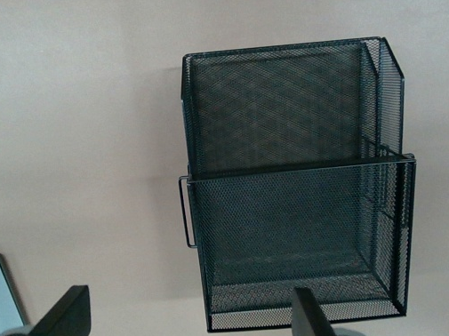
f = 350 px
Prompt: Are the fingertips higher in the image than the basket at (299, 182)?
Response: no

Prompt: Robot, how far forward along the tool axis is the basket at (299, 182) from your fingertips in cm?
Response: 36.2

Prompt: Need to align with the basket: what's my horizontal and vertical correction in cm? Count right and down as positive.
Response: (+13.9, -0.1)

